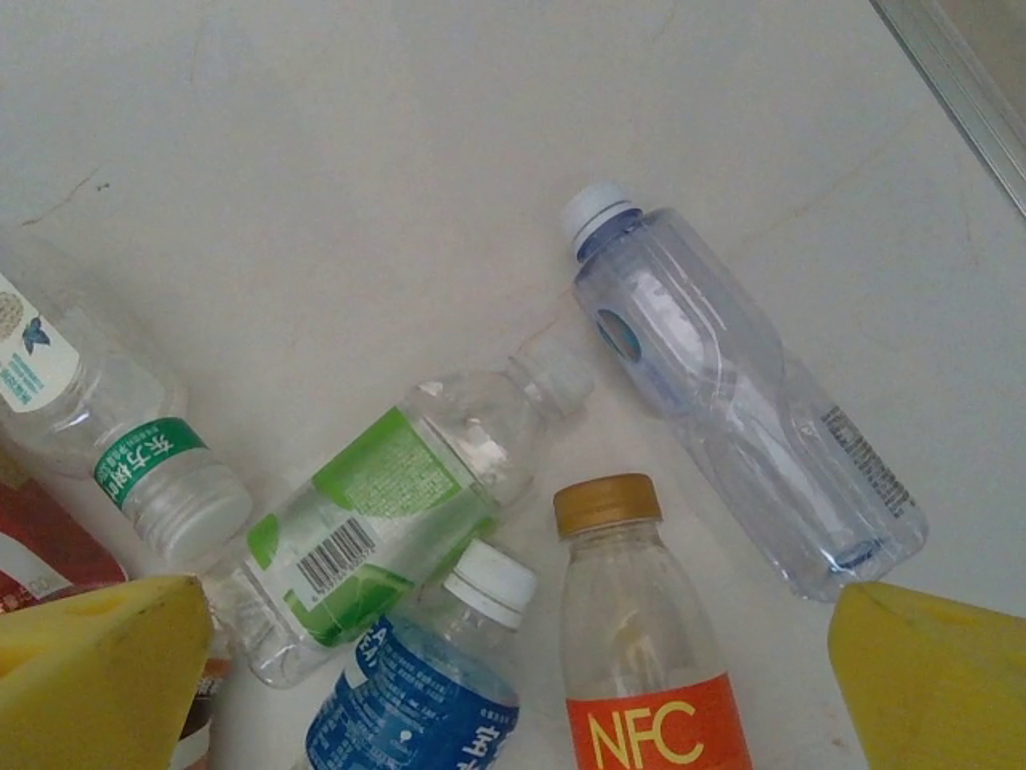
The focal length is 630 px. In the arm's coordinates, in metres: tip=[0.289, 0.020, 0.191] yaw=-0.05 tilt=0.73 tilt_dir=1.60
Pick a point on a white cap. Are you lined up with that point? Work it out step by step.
White cap: at (486, 581)
Going straight down, the gripper lands at: (541, 578)
Gap right in the image ≈ -0.019 m
Gap up in the image ≈ -0.001 m
Image right, in the arm's axes = (cos(yaw), sin(yaw)) = (cos(-0.05), sin(-0.05)) = (0.999, -0.050)
Image up, in the arm's axes = (-sin(yaw), cos(yaw)) = (0.050, 0.999)
Move = gap right × image right + gap up × image up = -0.019 × (0.999, -0.050) + (-0.001) × (0.050, 0.999) = (-0.019, 0.000) m
Target = tip + move = (0.289, 0.020) + (-0.019, 0.000) = (0.270, 0.020) m
Length of the move = √((-0.019)² + 0.000²) = 0.019 m
Lined up (within 0.02 m)? 0.019 < 0.02, so yes
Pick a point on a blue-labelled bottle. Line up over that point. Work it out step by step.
Blue-labelled bottle: at (781, 453)
Going straight down, the gripper lands at: (541, 578)
Gap right in the image ≈ 0.085 m
Gap up in the image ≈ 0.044 m
Image right, in the arm's axes = (cos(yaw), sin(yaw)) = (cos(-0.05), sin(-0.05)) = (0.999, -0.050)
Image up, in the arm's axes = (-sin(yaw), cos(yaw)) = (0.050, 0.999)
Move = gap right × image right + gap up × image up = 0.085 × (0.999, -0.050) + 0.044 × (0.050, 0.999) = (0.087, 0.040) m
Target = tip + move = (0.289, 0.020) + (0.087, 0.040) = (0.376, 0.060) m
Length of the move = √(0.087² + 0.040²) = 0.096 m
Lined up already (within 0.02 m)? 0.096 ≥ 0.02, so no
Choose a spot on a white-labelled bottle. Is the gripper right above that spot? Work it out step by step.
White-labelled bottle: at (90, 400)
Going straight down, the gripper lands at: (541, 578)
Gap right in the image ≈ -0.174 m
Gap up in the image ≈ 0.063 m
Image right, in the arm's axes = (cos(yaw), sin(yaw)) = (cos(-0.05), sin(-0.05)) = (0.999, -0.050)
Image up, in the arm's axes = (-sin(yaw), cos(yaw)) = (0.050, 0.999)
Move = gap right × image right + gap up × image up = -0.174 × (0.999, -0.050) + 0.063 × (0.050, 0.999) = (-0.171, 0.072) m
Target = tip + move = (0.289, 0.020) + (-0.171, 0.072) = (0.118, 0.092) m
Length of the move = √((-0.171)² + 0.072²) = 0.186 m
Lined up (within 0.02 m)? 0.186 ≥ 0.02, so no
